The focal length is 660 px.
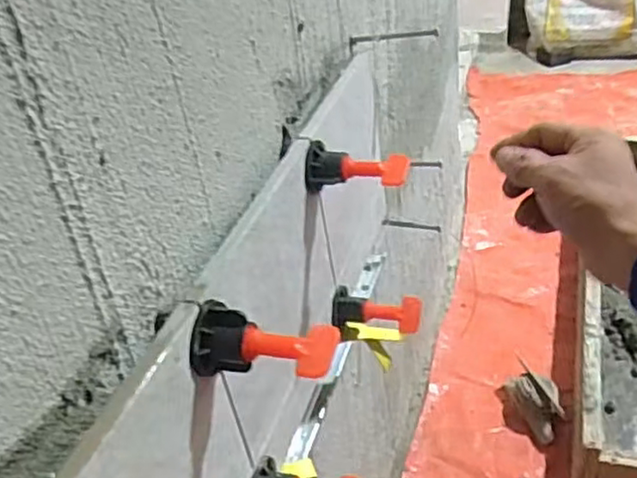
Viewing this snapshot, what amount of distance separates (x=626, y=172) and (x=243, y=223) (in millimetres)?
231

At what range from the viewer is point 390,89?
0.668 metres

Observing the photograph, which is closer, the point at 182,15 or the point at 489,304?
the point at 182,15

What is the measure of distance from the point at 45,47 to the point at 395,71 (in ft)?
1.619

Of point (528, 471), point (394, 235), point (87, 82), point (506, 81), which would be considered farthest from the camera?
point (506, 81)

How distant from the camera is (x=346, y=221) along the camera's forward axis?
0.474 m

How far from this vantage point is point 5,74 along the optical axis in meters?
0.209

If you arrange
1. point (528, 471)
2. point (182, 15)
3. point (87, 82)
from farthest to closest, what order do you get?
point (528, 471)
point (182, 15)
point (87, 82)

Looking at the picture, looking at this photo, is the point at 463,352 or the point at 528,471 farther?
the point at 463,352

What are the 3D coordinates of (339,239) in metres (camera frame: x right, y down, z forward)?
(0.015, 0.000, 0.467)

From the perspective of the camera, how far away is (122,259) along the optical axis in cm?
27.1

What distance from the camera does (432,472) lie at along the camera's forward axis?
805 millimetres

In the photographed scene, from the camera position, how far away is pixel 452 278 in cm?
107.5

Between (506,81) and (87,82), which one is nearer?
(87,82)

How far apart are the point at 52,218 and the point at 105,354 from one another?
61mm

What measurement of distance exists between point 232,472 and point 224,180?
0.145 meters

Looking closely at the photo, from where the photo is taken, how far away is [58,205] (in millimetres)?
234

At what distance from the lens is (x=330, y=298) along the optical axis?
0.451 metres

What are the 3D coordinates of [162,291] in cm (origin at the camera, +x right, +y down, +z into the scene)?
(-6.9, 2.3, 29.9)

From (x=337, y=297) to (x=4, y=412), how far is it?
26.7 cm

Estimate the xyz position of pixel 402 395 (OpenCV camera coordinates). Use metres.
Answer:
(0.106, 0.196, 0.828)

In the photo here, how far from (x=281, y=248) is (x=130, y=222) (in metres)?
0.111

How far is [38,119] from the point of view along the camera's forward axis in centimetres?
22.3
